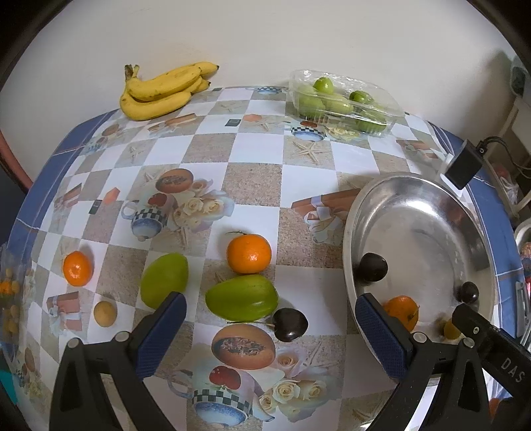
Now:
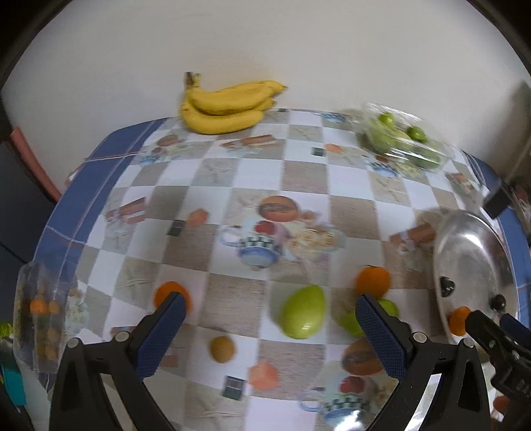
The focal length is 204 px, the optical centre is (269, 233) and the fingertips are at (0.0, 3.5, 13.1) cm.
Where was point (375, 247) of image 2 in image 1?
[270, 214]
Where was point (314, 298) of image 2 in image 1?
[167, 267]
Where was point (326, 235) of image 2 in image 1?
[212, 203]
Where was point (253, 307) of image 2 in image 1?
[135, 276]
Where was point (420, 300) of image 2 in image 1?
[331, 283]
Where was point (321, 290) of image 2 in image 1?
[185, 260]
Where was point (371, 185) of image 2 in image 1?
[284, 149]
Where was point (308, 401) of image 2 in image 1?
[177, 383]
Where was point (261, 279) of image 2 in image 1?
[144, 249]
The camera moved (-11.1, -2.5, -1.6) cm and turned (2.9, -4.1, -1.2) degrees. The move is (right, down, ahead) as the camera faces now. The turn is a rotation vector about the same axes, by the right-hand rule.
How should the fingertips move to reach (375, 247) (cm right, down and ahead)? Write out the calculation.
In image 1: (270, 214)
Lens distortion: too large to triangulate
Estimated depth: about 22.1 cm
Right of the camera: about 12.7 cm
Down from the camera: about 1.6 cm
From the fingertips = (right, down, depth) - fingertips = (12.7, 1.6, 22.1) - (0.0, 3.5, 13.1) = (12.7, -1.9, 9.0) cm
Between the fingers? no
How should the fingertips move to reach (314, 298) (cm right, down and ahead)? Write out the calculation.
In image 1: (167, 267)
Lens distortion: too large to triangulate
Estimated depth: about 16.9 cm
Right of the camera: about 3.9 cm
Down from the camera: about 5.7 cm
From the fingertips = (right, down, depth) - fingertips = (3.9, 5.7, 16.9) - (0.0, 3.5, 13.1) = (3.9, 2.2, 3.8) cm
Between the fingers? no
